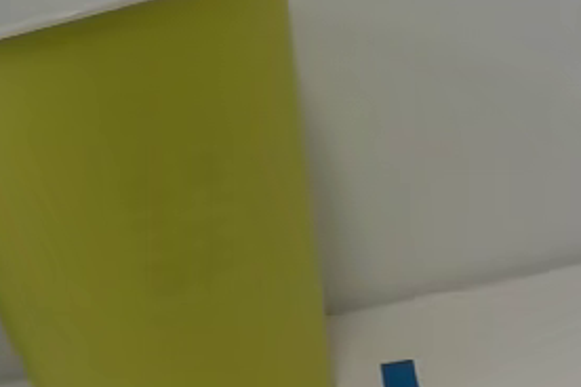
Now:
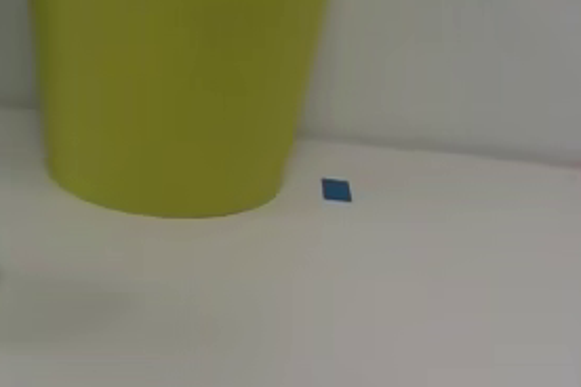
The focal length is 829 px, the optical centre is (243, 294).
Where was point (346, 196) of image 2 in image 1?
[410, 383]
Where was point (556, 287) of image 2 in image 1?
out of view
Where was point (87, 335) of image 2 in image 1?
out of view
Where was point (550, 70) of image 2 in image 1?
out of view
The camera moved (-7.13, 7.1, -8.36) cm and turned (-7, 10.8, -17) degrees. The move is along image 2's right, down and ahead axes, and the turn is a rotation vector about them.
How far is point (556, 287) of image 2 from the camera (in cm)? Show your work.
In image 1: out of view, so can't triangulate
Depth ≈ 46.5 cm
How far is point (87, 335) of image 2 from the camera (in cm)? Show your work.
In image 1: out of view, so can't triangulate
Depth ≈ 36.9 cm
